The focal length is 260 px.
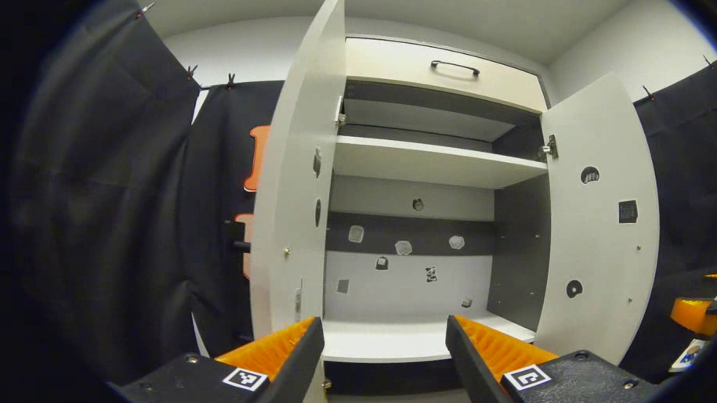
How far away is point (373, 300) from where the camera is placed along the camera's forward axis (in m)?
0.26

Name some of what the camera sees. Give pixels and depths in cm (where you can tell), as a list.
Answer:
- shelf [428,160]
- cabinet [436,64]: 18.6 cm

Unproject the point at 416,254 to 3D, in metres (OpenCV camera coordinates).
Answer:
(0.064, 0.068, 0.269)

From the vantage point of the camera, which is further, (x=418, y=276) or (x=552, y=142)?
(x=418, y=276)

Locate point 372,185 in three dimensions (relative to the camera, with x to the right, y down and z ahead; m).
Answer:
(0.015, -0.020, 0.277)

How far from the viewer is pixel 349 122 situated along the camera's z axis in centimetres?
28.9

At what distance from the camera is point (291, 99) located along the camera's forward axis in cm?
7.1

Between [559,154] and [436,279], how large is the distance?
202 mm

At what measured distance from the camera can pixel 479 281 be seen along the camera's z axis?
27.1cm

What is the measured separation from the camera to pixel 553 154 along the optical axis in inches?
6.82

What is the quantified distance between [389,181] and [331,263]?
122 millimetres

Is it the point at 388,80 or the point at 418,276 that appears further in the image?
the point at 418,276

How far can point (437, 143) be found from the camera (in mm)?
286

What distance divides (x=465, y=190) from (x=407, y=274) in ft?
0.43

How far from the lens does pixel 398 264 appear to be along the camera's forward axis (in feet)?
0.87

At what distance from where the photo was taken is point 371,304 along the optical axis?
0.845 feet

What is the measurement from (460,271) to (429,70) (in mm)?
251

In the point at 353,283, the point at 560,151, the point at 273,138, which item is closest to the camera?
the point at 273,138
